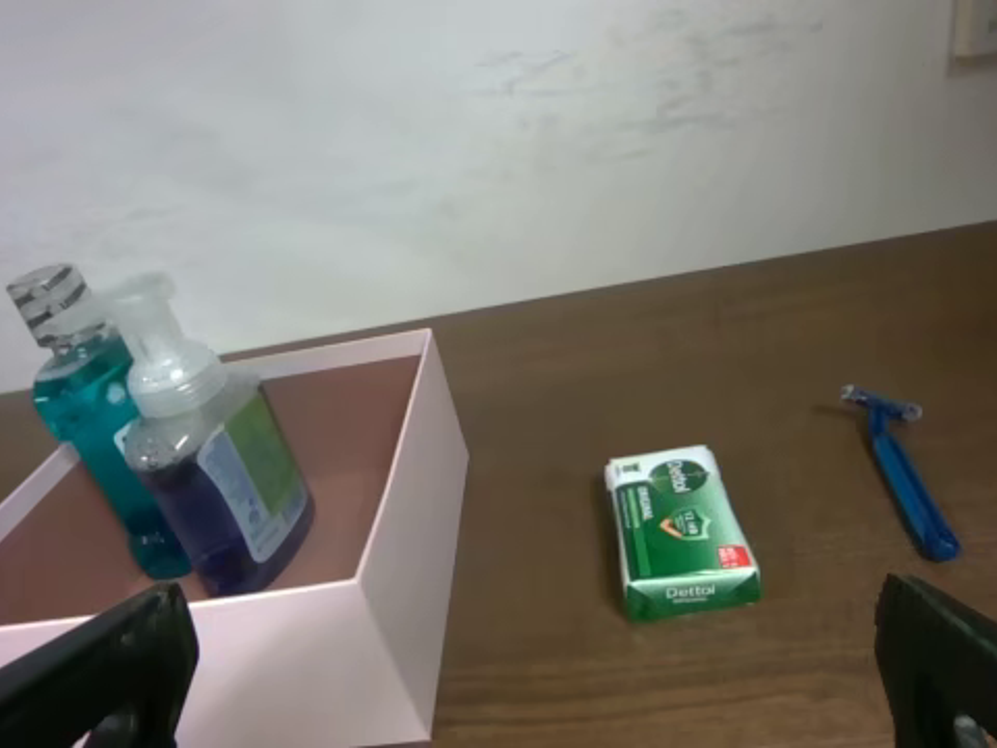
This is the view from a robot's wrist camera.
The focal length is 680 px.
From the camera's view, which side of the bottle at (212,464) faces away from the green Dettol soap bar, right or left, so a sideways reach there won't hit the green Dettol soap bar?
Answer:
left
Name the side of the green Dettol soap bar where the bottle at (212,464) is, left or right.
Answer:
left
